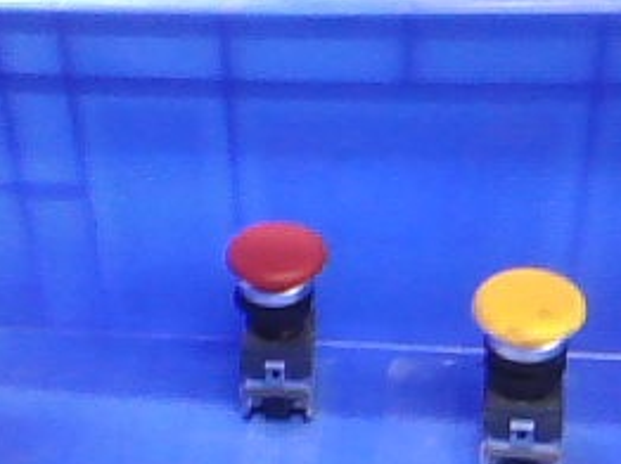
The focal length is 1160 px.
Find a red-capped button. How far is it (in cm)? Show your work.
Position in the image: (276, 256)
Endpoints: (228, 258), (328, 258)
Size in pixels = 328 - 228 = 100 px
True size: about 3.6 cm
Distance = focal length * true size / size in pixels = 1160 * 3.6 / 100 = 41.8 cm
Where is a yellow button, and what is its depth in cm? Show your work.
Position in the image: (527, 306)
Endpoints: (472, 308), (584, 308)
Size in pixels = 584 - 472 = 112 px
True size: about 3.6 cm
Distance = focal length * true size / size in pixels = 1160 * 3.6 / 112 = 37.3 cm
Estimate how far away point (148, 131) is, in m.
0.440
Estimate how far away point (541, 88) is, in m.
0.408
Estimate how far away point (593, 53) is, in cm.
39.8
